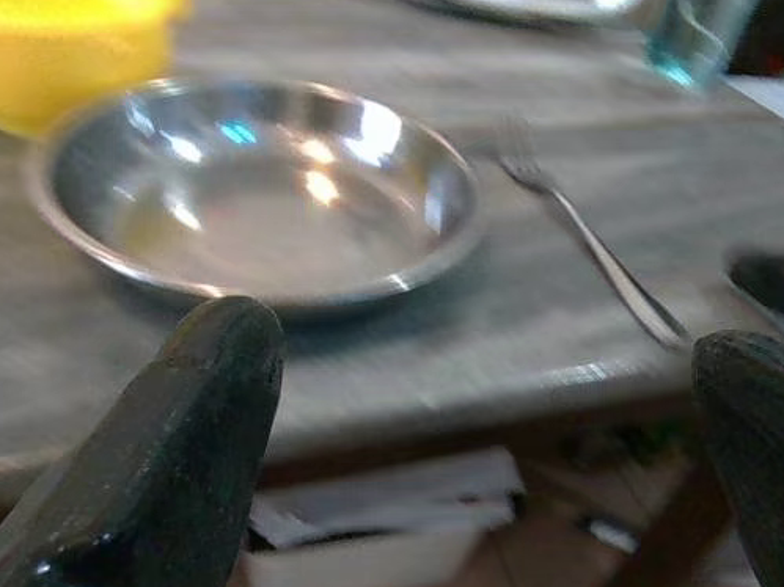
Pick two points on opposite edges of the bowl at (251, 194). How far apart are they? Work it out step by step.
Physical size ≈ 15.6 cm
Opposite edges: (26, 166), (479, 224)
Apparent size = √((479 - 26)² + (224 - 166)²) = 457 px
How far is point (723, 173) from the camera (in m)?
0.397
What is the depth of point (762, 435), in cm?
8.0
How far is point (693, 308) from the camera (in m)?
0.272
